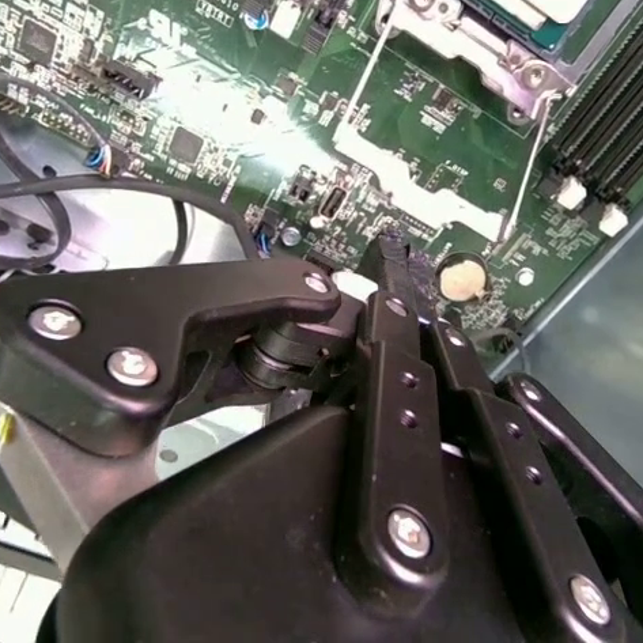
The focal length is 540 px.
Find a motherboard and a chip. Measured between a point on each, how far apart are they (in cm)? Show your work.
Motherboard: pixel (492, 129), depth ≈ 19.8 cm
Chip: pixel (36, 44), depth ≈ 18.6 cm
Offset across the image ≈ 16.4 cm
Depth offset = 19.8 − 18.6 = 1.2 cm
Straight-line distance = √(offset across the image² + depth offset²) = √(16.4² + 1.2²) = 16.4 cm
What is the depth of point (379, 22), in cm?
17.8
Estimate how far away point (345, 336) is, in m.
0.11
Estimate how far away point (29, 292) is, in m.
0.07
